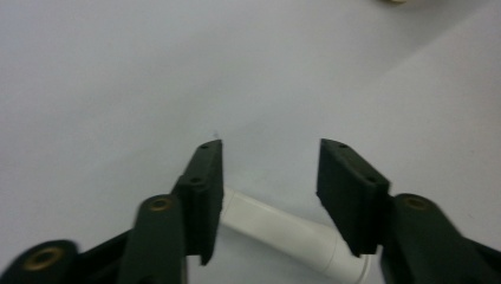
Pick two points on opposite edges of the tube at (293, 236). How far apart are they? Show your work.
Actual size ≈ 2.0 cm
Edges: (286, 253), (302, 219)
Apparent size = sqrt((302 - 286)^2 + (253 - 219)^2) = 38 px
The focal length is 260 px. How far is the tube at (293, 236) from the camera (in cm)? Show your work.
Depth = focal length * actual size / apparent size = 260 * 2.0 / 38 = 13.7 cm
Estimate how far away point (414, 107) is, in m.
0.18
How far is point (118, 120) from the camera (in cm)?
17.0
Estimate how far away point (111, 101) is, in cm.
17.3
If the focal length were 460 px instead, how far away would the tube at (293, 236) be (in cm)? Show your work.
Depth = focal length * actual size / apparent size = 460 * 2.0 / 38 = 24.2 cm
